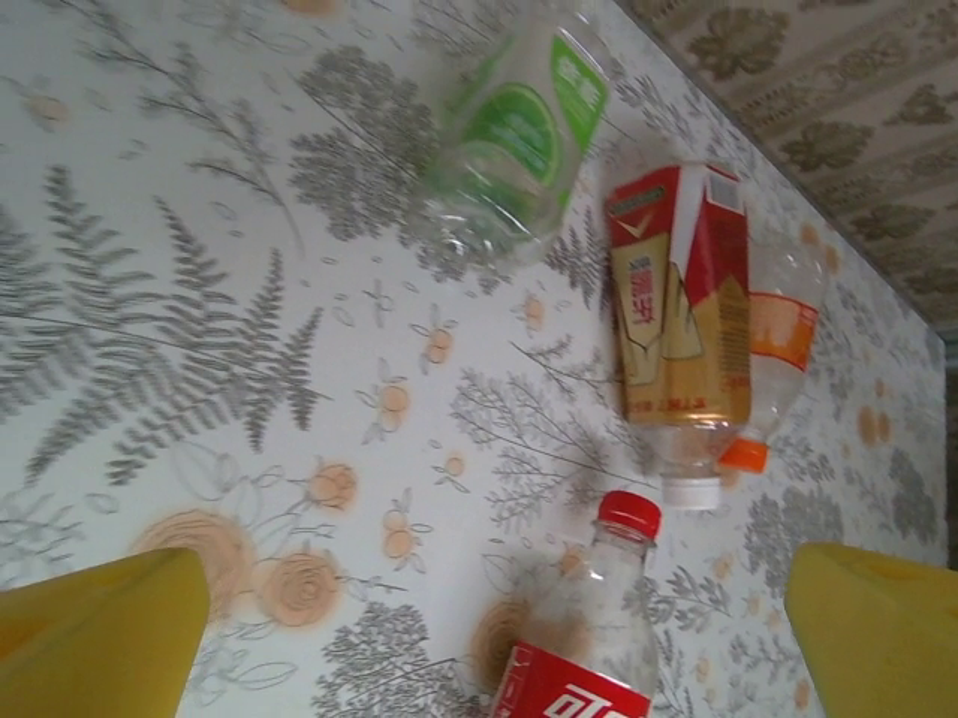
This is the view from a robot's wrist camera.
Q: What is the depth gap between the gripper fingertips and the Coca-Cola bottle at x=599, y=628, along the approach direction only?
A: Looks like 102 mm.
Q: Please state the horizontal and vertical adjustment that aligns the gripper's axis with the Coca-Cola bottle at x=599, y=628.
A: Correction is 47 mm right and 138 mm down.
